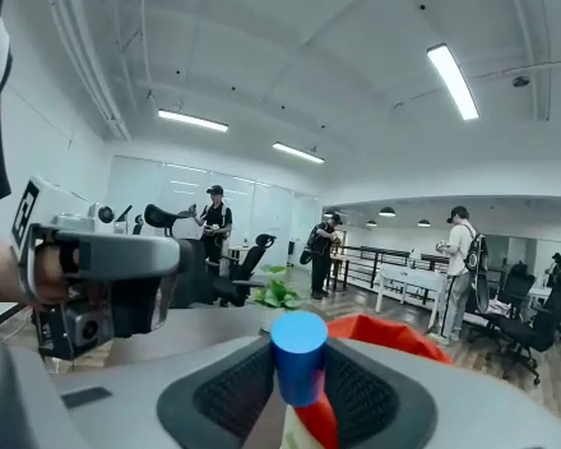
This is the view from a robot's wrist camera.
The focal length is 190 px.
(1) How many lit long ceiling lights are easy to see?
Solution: Three
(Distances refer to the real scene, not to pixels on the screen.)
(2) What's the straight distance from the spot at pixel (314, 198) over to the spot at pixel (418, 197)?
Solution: Best guess: 3.14m.
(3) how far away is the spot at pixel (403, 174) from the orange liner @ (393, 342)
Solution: I get 4.35m.
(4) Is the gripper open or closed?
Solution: Closed on a blue object
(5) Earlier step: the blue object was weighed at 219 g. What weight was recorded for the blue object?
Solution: 219 g
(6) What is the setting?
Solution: It is a bright indoor office or workshop with white walls and a wood-look floor.
